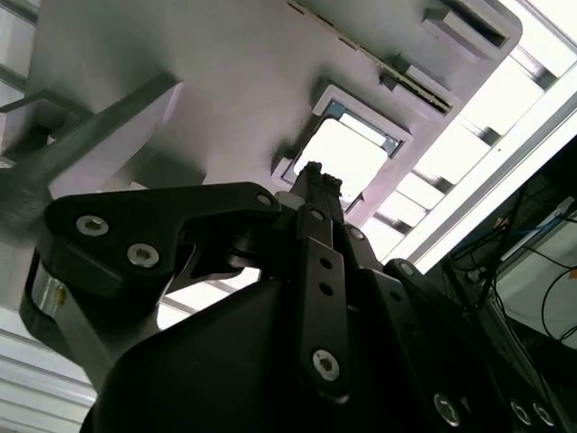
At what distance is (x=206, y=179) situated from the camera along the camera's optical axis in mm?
228

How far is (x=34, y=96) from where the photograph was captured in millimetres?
191

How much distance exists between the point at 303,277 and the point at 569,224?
1.296m

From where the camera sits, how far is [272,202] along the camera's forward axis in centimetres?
11.9

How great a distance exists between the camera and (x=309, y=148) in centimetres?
20.0

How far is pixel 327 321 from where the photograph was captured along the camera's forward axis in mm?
74

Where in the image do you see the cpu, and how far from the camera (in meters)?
(348, 158), 0.203 meters

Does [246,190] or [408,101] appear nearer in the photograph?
[246,190]

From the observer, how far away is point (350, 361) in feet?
0.223

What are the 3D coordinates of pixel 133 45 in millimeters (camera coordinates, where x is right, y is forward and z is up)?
(-81, 187, 89)

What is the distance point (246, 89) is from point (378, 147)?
0.080 m

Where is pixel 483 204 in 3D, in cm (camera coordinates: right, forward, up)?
(13.3, 24.1, 0.7)

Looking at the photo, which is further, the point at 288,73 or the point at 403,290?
the point at 288,73

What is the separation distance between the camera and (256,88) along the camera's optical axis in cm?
19.7

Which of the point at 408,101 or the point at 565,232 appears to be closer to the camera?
the point at 408,101

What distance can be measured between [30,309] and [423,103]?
176mm

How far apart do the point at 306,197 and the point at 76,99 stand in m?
0.153

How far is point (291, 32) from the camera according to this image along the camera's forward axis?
0.182m
